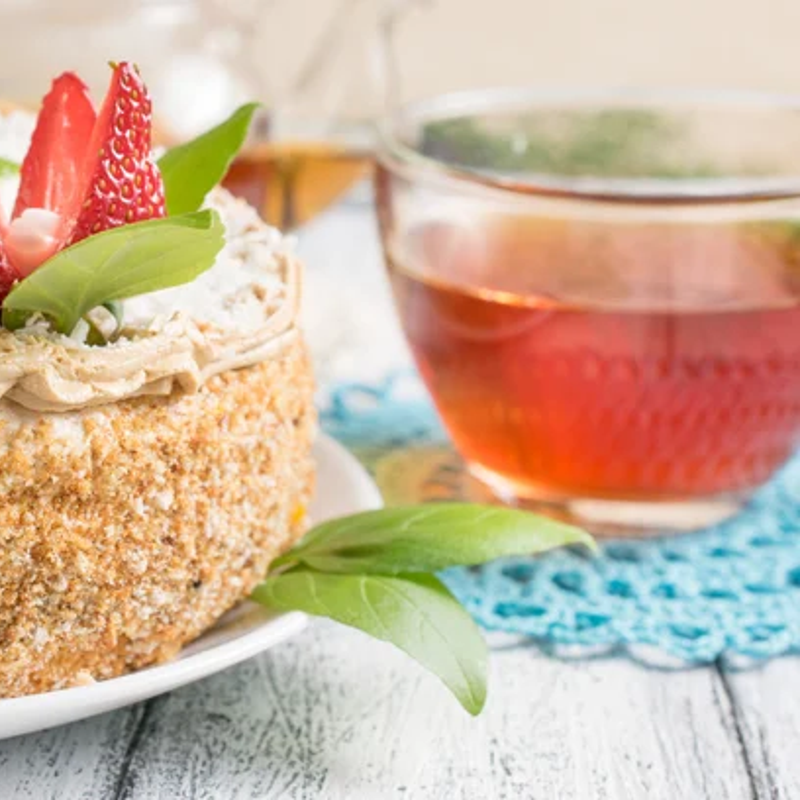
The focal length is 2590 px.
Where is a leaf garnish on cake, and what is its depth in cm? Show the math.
Location: (406, 583)
Edges: (253, 591), (595, 544)
Size in pixels = √((595 − 253)² + (591 − 544)²) = 345 px
Real size ≈ 6.5 cm
Distance = focal length × real size ÷ size in pixels = 2590 × 6.5 ÷ 345 = 48.8 cm
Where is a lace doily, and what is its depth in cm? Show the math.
Location: (626, 575)
Edges: (324, 426), (799, 634)
Size in pixels = √((799 − 324)² + (634 − 426)²) = 519 px
Real size ≈ 10.7 cm
Distance = focal length × real size ÷ size in pixels = 2590 × 10.7 ÷ 519 = 53.4 cm
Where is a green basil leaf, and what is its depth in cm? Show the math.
Location: (426, 540)
Edges: (273, 563), (583, 532)
Size in pixels = √((583 − 273)² + (563 − 532)²) = 312 px
Real size ≈ 6.0 cm
Distance = focal length × real size ÷ size in pixels = 2590 × 6.0 ÷ 312 = 49.8 cm
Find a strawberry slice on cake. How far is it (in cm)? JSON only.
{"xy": [51, 181], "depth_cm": 46.3}
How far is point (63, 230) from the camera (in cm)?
45.6
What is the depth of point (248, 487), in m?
0.473
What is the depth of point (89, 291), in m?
0.442
